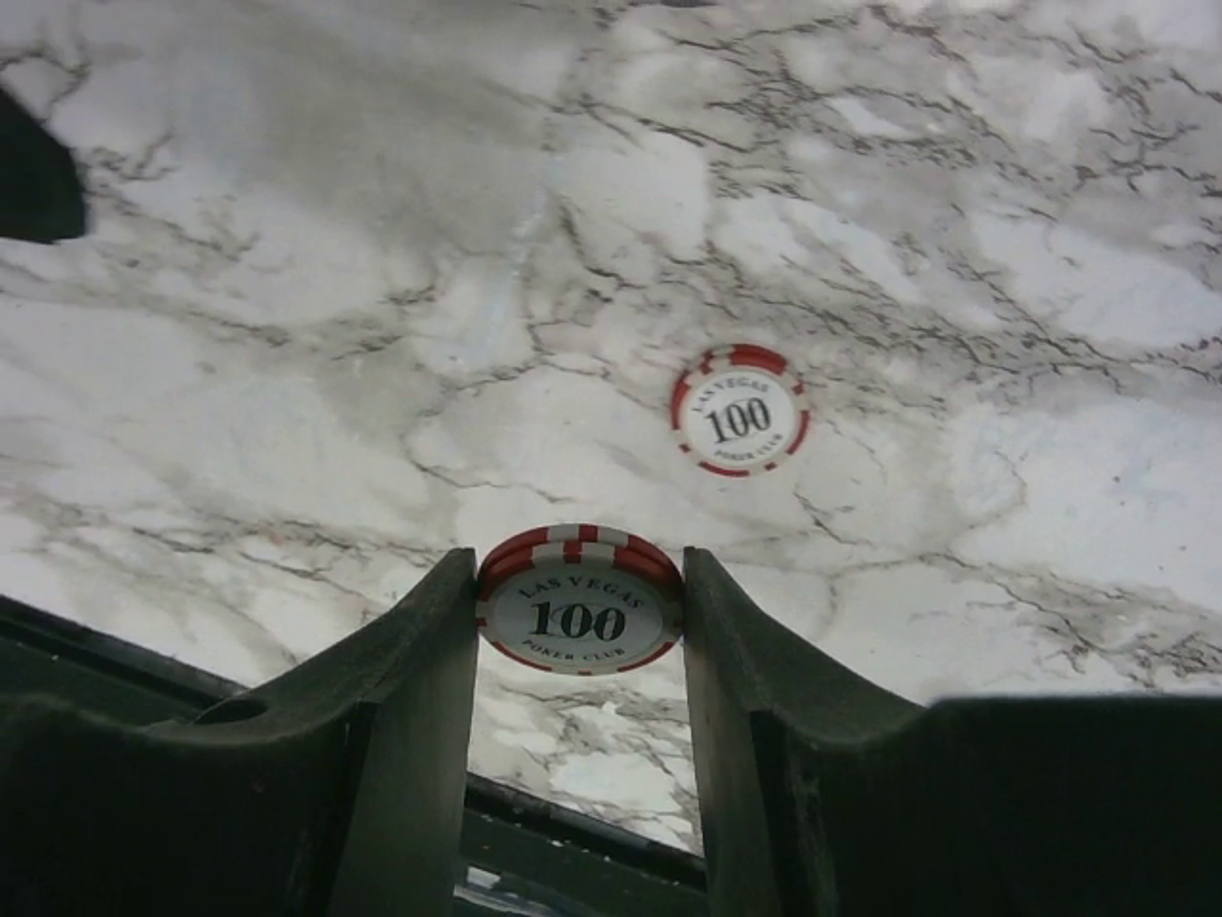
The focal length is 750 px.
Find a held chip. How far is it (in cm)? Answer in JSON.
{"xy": [579, 606], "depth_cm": 10.8}
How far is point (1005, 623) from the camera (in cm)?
25.8
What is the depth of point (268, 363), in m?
0.235
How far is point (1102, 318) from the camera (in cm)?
20.0
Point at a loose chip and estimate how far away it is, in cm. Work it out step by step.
Location: (737, 409)
Endpoints: (672, 426), (802, 394)
Apparent size = sqrt((802 - 672)^2 + (426 - 394)^2) = 134 px
Physical size ≈ 3.9 cm
Depth = focal length * physical size / apparent size = 750 * 3.9 / 134 = 21.8 cm
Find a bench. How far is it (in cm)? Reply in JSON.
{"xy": [266, 289], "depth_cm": 22.1}
